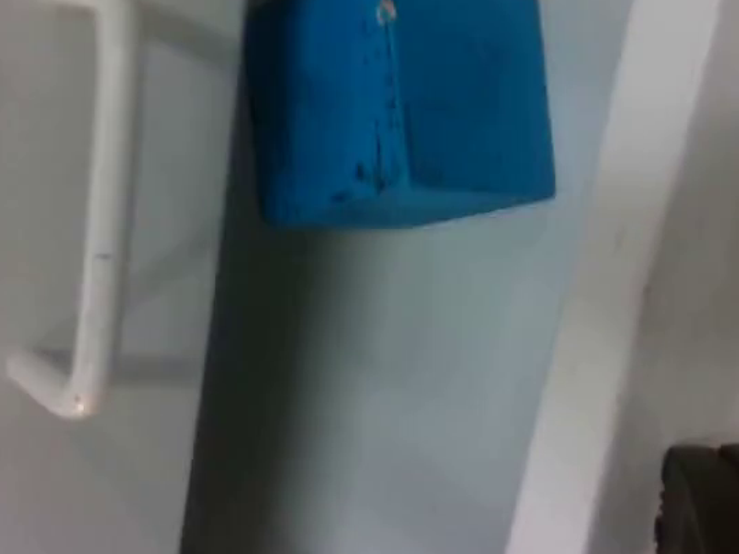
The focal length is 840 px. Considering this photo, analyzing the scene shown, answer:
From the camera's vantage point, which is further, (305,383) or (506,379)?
(305,383)

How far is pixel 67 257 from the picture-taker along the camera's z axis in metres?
0.156

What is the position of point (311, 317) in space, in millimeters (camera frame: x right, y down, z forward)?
(-19, 13, 278)

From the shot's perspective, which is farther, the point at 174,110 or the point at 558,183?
the point at 558,183

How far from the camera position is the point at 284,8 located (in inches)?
8.19

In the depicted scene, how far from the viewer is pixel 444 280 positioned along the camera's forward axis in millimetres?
238

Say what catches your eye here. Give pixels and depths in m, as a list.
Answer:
- blue block [401,85]: 0.182 m
- drawer floor [380,401]: 0.257 m

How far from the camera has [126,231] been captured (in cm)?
15.0

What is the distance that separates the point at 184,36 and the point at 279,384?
156 mm

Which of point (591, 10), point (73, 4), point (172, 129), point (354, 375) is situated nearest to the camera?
point (73, 4)

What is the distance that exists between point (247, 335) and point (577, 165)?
0.142 m

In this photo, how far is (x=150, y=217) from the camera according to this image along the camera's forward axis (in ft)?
0.534

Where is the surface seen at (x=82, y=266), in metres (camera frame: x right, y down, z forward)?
(-0.053, -0.002, 0.157)

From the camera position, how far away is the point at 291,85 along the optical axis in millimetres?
209

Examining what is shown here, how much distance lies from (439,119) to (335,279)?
0.092 m

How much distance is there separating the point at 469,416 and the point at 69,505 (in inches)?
4.28

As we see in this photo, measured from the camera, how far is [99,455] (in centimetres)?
17.0

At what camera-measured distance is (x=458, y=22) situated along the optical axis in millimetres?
195
